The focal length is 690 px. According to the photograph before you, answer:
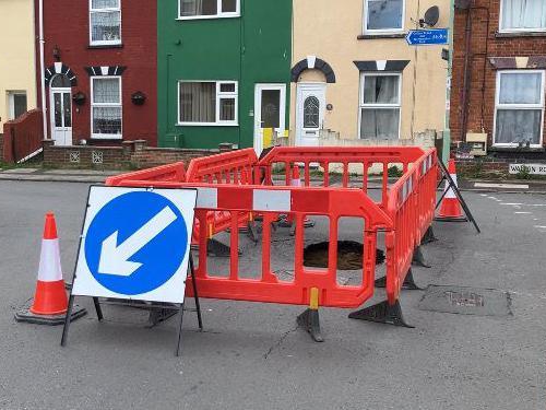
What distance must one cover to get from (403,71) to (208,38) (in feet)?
20.8

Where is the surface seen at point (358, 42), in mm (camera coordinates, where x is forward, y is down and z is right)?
(20423, -4790, 2520)

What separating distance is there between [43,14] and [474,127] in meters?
14.9

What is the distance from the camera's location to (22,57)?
79.1ft

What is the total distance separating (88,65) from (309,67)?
7.83 m

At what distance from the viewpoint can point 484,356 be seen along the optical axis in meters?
5.27

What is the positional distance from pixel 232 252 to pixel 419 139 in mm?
15092

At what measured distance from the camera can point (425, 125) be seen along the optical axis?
2024 cm

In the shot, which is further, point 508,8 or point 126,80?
point 126,80

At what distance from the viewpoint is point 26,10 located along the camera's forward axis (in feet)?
78.2

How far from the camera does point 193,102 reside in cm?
2272

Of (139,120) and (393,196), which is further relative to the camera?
(139,120)

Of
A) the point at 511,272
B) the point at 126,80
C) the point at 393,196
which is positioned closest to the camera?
the point at 393,196

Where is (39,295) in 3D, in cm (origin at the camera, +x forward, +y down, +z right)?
(606, 80, -207)

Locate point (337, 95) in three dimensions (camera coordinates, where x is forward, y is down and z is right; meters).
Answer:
(20.83, -3.28, 1.95)

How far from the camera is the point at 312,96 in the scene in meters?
21.1

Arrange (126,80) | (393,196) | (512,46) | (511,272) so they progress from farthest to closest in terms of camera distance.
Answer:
(126,80)
(512,46)
(511,272)
(393,196)

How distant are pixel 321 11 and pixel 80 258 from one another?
54.5ft

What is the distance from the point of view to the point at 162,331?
19.0ft

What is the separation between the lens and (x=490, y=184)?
17.8 m

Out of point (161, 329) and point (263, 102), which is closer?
point (161, 329)

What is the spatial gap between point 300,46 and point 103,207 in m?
16.2

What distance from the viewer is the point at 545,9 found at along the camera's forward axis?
1920cm
